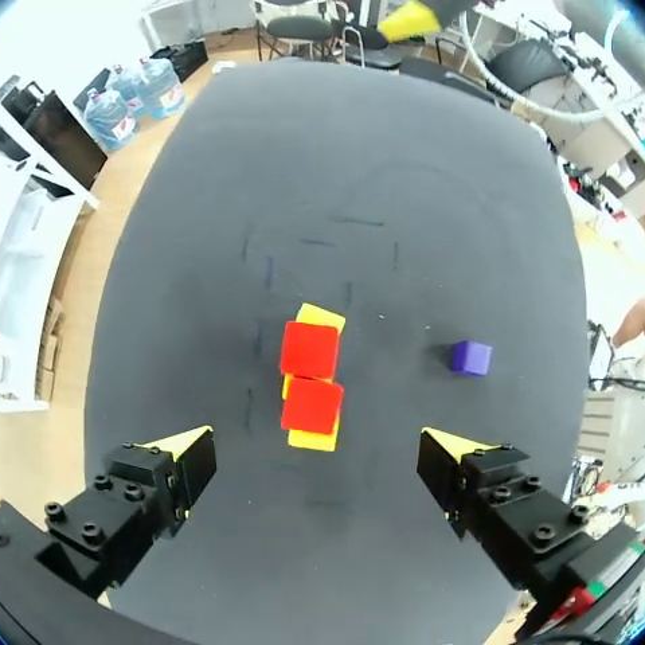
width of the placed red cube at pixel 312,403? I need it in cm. 3.1
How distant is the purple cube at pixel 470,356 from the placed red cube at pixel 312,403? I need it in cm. 17.7
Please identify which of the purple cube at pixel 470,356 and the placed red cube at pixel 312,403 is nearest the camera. placed red cube
